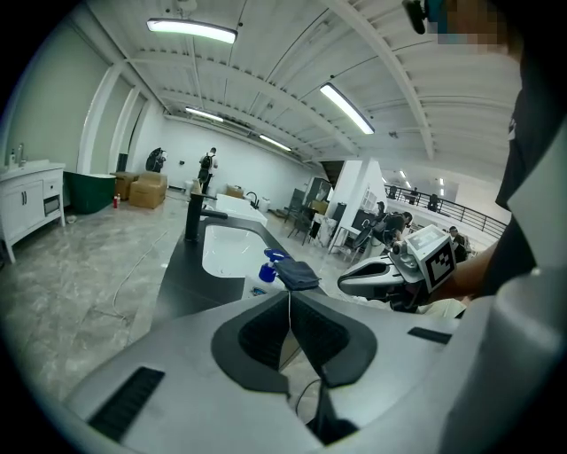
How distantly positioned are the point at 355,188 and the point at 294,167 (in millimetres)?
2804

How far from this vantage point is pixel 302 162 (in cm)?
488.3

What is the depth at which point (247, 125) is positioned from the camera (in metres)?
3.816

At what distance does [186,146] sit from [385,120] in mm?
5655

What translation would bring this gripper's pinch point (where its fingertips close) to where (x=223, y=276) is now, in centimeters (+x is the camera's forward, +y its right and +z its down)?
(24.4, -18.6, 9.2)

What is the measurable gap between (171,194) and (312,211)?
4.405 meters

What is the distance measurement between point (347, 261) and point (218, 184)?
493.4 cm

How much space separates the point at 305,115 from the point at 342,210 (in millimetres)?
2470

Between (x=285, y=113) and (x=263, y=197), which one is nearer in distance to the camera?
(x=285, y=113)

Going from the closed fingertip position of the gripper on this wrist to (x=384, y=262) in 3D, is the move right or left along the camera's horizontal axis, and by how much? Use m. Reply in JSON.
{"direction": "right", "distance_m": 0.171}

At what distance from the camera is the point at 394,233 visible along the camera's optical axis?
1.793 meters

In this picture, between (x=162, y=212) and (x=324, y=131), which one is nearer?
(x=162, y=212)

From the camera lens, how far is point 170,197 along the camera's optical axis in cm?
324.0

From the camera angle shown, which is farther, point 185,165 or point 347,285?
point 185,165

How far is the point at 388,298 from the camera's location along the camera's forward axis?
16.6cm

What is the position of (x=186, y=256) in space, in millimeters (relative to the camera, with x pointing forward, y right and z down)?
(362, -312, 97)

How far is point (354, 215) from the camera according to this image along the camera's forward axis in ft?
10.457

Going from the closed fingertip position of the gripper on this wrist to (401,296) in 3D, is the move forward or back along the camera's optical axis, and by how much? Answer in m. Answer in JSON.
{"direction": "forward", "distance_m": 0.048}

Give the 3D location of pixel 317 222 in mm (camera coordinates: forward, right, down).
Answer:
(3488, 858, -109)

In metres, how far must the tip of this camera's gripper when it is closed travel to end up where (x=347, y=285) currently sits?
0.130

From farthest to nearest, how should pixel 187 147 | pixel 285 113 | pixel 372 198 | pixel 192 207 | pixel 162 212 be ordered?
pixel 187 147, pixel 372 198, pixel 285 113, pixel 162 212, pixel 192 207

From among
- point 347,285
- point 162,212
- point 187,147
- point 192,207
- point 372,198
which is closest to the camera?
point 347,285

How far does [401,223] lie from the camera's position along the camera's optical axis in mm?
1735

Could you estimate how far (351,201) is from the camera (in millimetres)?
3142

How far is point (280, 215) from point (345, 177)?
2.683 meters

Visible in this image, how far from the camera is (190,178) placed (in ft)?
13.488

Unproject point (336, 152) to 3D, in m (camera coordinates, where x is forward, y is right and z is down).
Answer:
(3.699, 1.580, -2.305)
